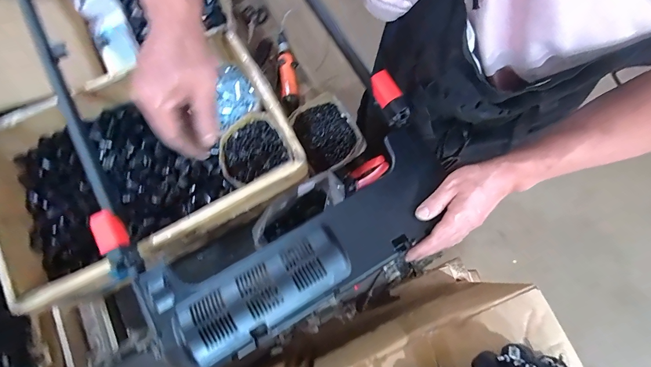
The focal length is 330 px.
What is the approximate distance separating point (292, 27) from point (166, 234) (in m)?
0.874

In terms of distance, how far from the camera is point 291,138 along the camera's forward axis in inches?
23.40

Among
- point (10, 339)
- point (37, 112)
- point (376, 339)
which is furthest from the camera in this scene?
point (10, 339)

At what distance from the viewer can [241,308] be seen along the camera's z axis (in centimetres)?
45.2

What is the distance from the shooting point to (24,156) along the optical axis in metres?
0.683

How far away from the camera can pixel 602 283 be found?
1.438 m

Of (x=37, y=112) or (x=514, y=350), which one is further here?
(x=37, y=112)

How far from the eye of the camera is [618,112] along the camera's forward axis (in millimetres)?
404

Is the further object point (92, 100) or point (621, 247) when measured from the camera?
point (621, 247)

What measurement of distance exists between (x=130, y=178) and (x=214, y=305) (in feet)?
1.229

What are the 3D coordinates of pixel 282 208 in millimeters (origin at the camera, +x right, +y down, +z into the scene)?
(-87, 50, 664)

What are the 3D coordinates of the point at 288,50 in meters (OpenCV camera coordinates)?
(-0.097, -0.345, 0.847)

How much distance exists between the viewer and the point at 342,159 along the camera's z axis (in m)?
0.723

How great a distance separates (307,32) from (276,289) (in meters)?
0.997

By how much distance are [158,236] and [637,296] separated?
6.212 ft

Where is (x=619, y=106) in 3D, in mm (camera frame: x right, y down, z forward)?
(365, -96, 406)

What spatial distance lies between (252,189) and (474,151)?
42.9 centimetres

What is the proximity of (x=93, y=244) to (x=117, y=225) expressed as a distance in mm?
217

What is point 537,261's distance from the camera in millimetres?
1470

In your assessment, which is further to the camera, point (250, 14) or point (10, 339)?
point (10, 339)

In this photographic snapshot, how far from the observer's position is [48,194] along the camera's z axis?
642mm

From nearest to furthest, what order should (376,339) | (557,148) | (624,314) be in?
(557,148) → (376,339) → (624,314)

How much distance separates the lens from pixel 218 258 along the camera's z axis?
0.716m
